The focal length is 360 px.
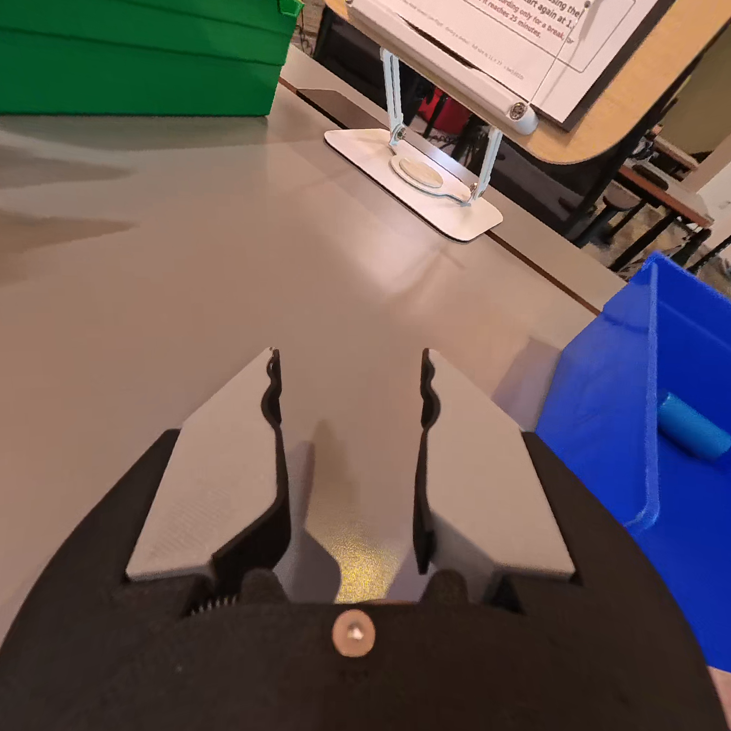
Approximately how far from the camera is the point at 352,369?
0.777 feet

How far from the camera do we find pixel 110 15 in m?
0.263

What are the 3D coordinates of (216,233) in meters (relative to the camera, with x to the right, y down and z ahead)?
(-0.111, -0.096, 0.268)

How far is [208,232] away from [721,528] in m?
0.443

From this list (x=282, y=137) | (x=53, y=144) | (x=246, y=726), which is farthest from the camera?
(x=282, y=137)

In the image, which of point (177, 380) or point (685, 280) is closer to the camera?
point (177, 380)

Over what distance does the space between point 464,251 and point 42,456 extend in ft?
1.304

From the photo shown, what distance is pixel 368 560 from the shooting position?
16.5cm

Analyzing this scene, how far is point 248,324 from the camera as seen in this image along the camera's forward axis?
8.90 inches

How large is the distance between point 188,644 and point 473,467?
0.201 ft

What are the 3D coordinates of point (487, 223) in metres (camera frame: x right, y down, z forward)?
(0.156, -0.182, 0.483)

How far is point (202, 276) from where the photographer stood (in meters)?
0.237

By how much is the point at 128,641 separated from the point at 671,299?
0.376 m

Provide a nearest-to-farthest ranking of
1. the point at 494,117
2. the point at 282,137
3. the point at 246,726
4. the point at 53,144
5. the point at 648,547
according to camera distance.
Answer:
the point at 246,726, the point at 648,547, the point at 53,144, the point at 494,117, the point at 282,137

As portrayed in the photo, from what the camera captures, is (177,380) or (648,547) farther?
(648,547)

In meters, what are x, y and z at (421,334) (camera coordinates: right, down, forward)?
(0.044, -0.024, 0.290)

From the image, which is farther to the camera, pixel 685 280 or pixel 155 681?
pixel 685 280

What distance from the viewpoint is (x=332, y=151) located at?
445 millimetres

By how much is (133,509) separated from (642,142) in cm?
265.7

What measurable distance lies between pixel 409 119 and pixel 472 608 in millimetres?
1923

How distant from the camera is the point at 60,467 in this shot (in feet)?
0.459

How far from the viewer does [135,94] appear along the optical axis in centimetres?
31.1

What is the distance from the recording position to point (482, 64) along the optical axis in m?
0.323
